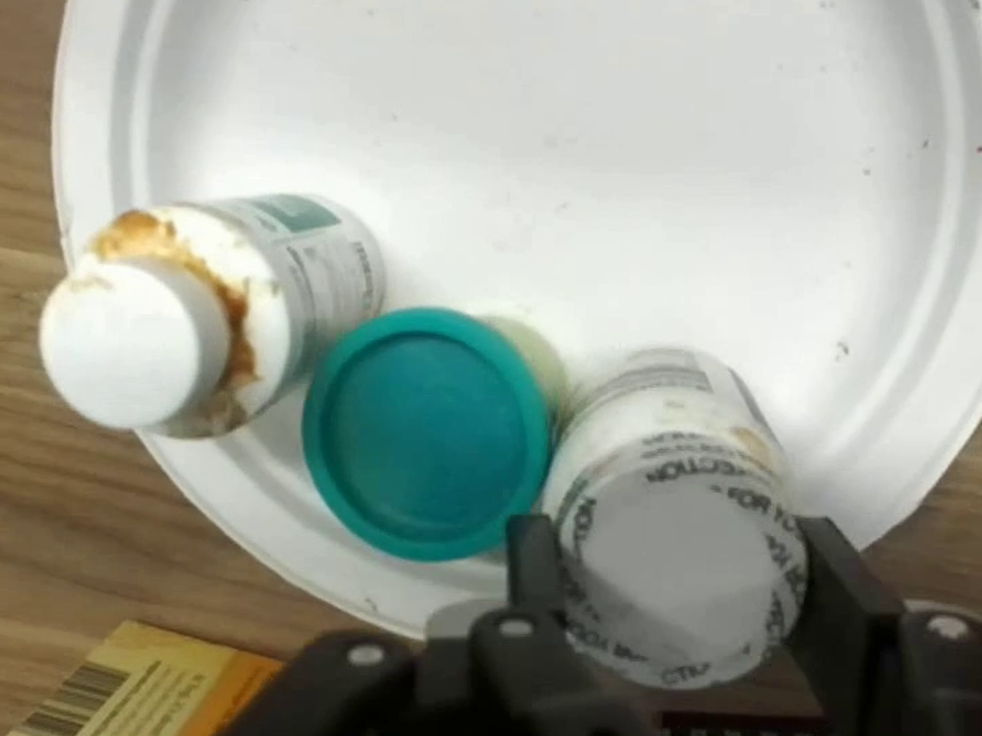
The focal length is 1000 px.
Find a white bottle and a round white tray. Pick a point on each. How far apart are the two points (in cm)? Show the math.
White bottle: at (212, 290), depth ≈ 17.0 cm
Round white tray: at (714, 150), depth ≈ 22.8 cm
Difference in the image plane ≈ 10.7 cm
Depth difference = 22.8 - 17.0 = 5.8 cm
Distance = sqrt(difference in the image plane^2 + depth difference^2) = sqrt(10.7^2 + 5.8^2) = 12.2 cm
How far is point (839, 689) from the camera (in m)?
0.143
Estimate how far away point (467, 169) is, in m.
0.237
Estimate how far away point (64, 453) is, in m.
0.270
